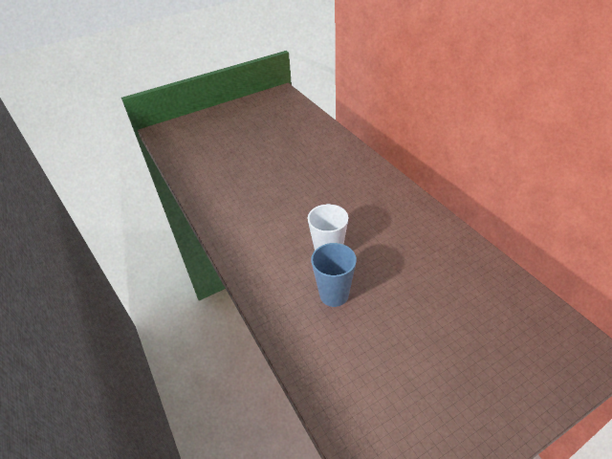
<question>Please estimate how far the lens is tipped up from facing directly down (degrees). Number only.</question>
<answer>46</answer>
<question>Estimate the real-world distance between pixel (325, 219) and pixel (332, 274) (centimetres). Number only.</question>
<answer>12.2</answer>
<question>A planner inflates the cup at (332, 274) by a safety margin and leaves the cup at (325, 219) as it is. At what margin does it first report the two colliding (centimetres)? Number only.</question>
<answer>2.9</answer>
